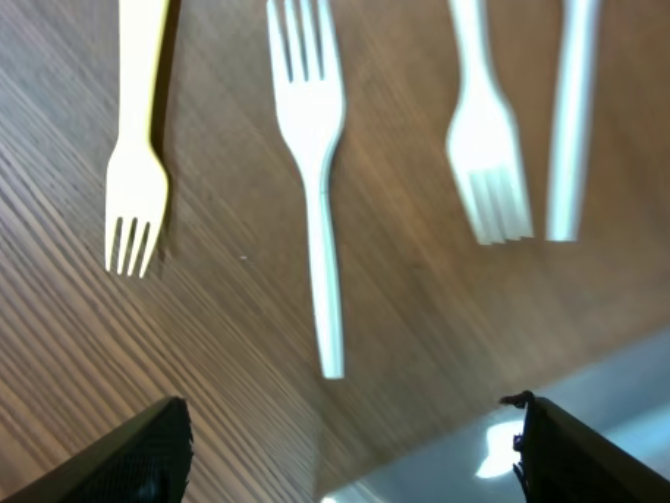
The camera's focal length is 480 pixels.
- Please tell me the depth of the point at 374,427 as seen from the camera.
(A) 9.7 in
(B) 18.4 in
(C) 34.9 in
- A
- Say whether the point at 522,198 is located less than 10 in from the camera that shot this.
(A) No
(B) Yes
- B
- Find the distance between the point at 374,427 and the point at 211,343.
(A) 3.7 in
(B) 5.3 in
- A
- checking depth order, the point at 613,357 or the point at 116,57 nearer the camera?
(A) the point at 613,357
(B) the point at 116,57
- B
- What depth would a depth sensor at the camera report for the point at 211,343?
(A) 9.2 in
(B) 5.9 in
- A
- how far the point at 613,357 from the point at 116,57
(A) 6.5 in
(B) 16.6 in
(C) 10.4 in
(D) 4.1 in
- C
